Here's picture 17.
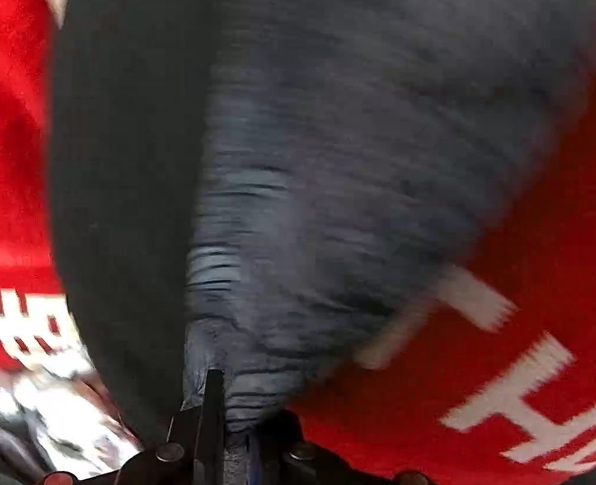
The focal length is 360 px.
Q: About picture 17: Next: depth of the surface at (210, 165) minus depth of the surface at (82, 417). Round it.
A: -47 cm
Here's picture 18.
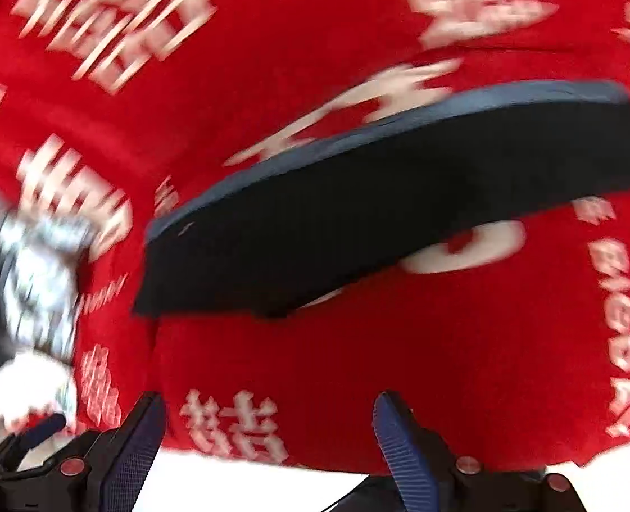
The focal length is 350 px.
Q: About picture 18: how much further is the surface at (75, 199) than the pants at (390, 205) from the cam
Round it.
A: 27 cm
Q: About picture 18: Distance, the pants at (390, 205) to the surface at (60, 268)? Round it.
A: 71 cm
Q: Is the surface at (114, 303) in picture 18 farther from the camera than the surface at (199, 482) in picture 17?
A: Yes
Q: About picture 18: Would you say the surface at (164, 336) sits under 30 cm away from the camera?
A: No
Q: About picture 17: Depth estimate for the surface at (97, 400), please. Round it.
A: 59 cm
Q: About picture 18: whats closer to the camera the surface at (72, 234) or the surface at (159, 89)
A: The surface at (159, 89)
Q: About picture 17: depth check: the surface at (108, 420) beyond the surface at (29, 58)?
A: Yes
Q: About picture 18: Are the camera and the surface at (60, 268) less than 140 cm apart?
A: Yes
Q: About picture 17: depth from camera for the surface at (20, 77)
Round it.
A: 28 cm
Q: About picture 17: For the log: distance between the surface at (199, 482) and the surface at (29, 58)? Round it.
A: 41 cm
